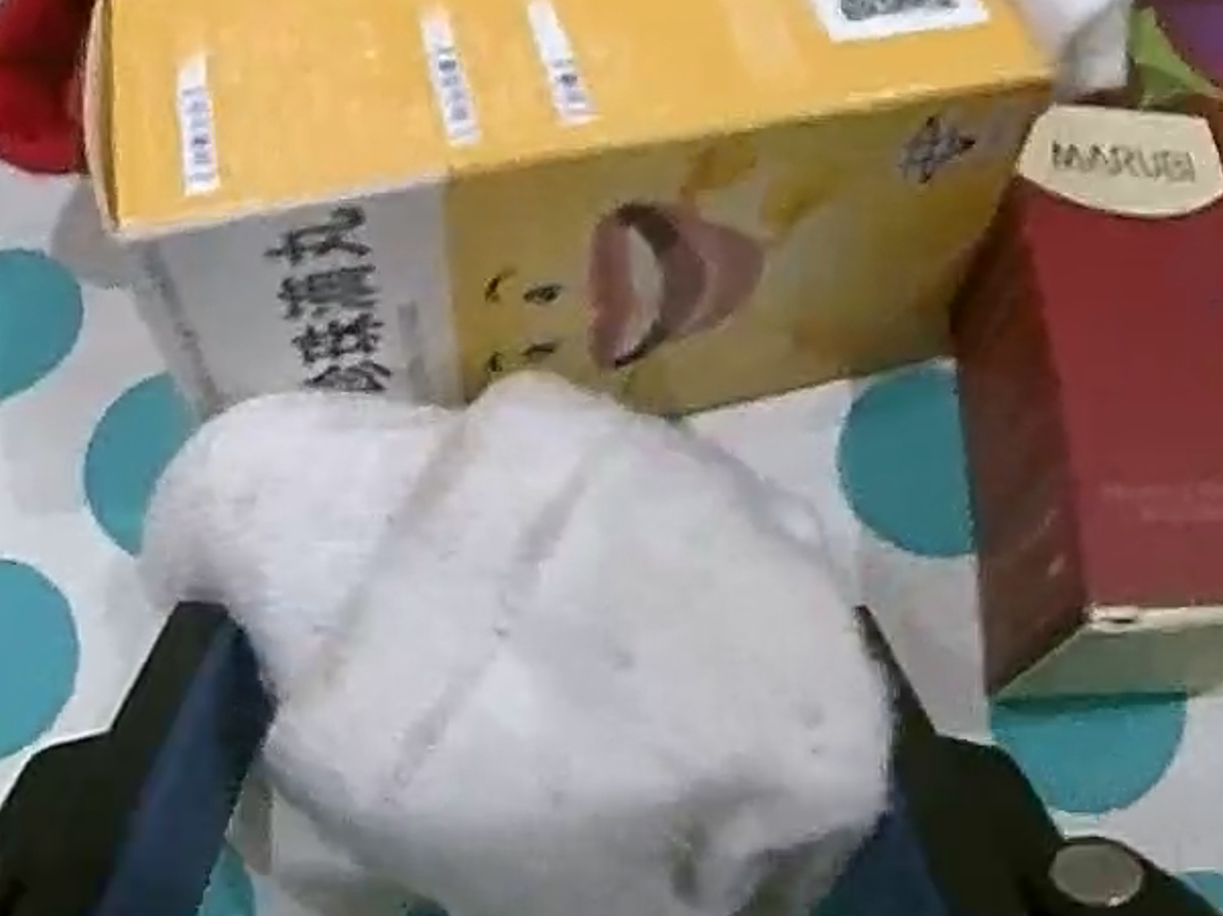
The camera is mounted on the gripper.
Question: Estimate how far from the lens the dark red box located at (1150, 547) is.
Answer: 10.2 centimetres

Question: What does the white sock located at (575, 693) measure across?
Answer: 4.5 centimetres

Question: Estimate depth: the long yellow box located at (665, 153).
Answer: 10.3 centimetres

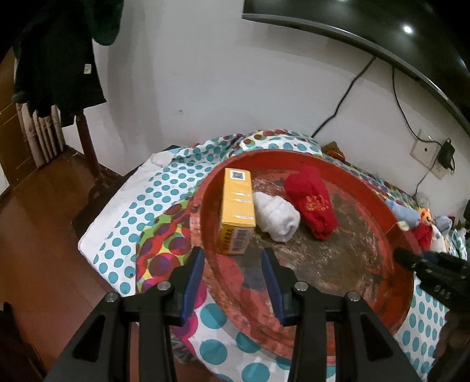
Question: Estimate how far from the lens the tall yellow box is.
Answer: 16.4 centimetres

Question: What does the tall yellow box measure across?
Answer: 3.1 centimetres

Question: Estimate depth: the small white sock located at (278, 218).
Answer: 19.1 centimetres

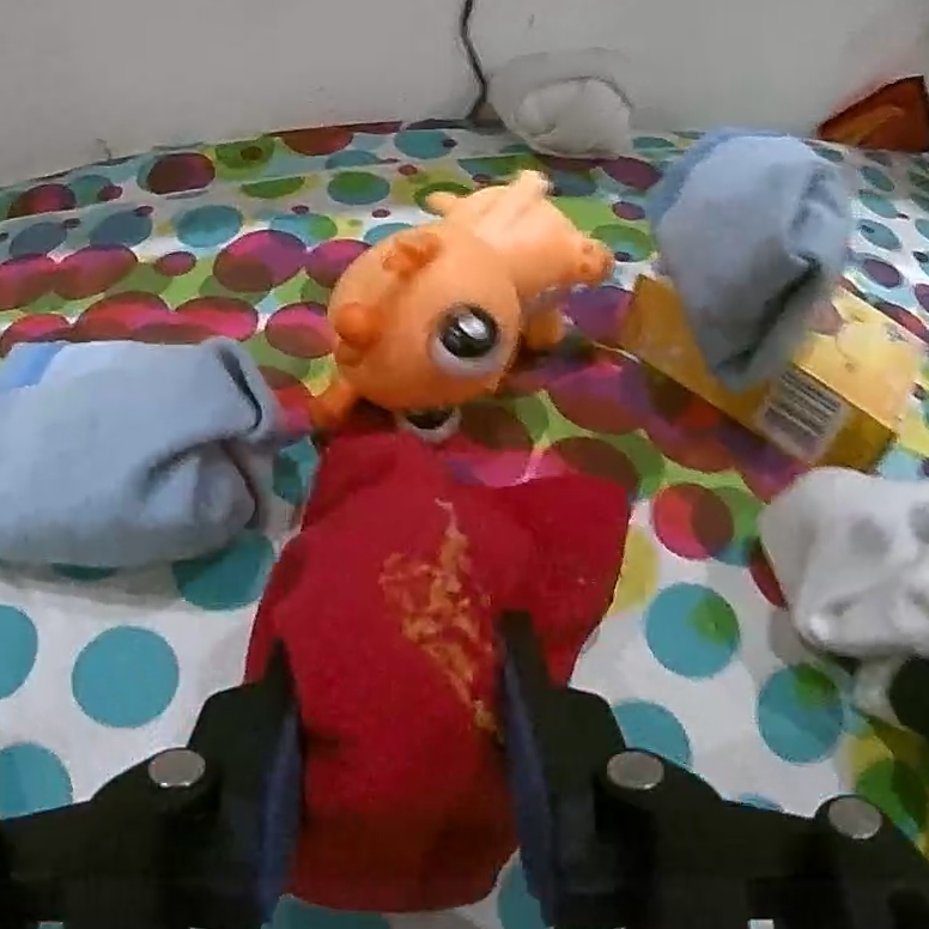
Question: Estimate how far from the lens the fuzzy red sock located at (386, 601) is.
Answer: 10.0 centimetres

Question: What does the orange toy located at (425, 315) measure across?
Answer: 4.3 centimetres

Question: Estimate depth: the orange toy located at (425, 315).
Answer: 15.9 centimetres

